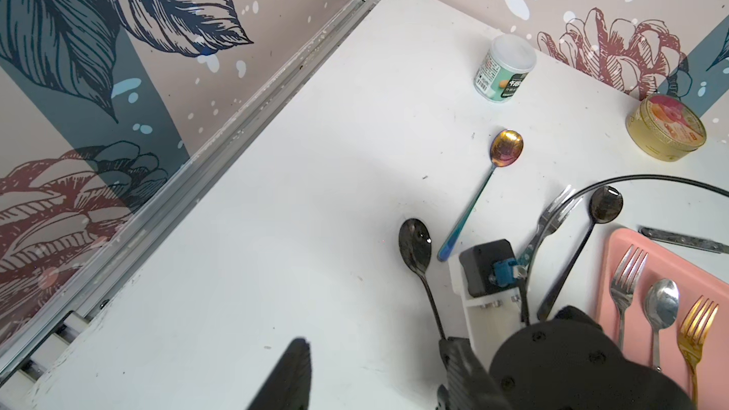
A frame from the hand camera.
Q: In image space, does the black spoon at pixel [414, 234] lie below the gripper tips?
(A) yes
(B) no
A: B
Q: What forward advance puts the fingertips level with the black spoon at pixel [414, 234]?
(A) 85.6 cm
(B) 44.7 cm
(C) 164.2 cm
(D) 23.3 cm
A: D
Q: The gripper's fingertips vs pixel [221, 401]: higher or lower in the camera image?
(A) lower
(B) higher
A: B
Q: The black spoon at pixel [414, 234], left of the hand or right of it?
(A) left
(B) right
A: B
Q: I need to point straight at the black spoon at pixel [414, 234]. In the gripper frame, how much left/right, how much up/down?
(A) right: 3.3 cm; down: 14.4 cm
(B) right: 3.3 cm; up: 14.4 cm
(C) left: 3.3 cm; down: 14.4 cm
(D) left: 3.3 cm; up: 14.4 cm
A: A
